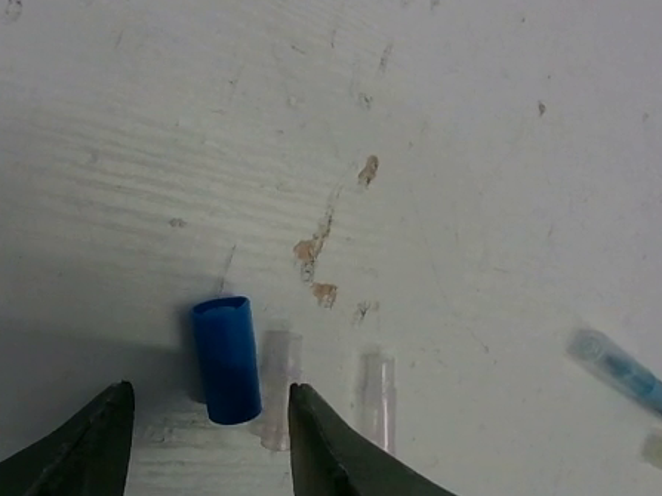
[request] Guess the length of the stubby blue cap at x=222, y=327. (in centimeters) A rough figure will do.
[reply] about 3 cm
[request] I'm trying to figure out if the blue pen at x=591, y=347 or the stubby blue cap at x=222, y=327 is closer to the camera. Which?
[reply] the stubby blue cap
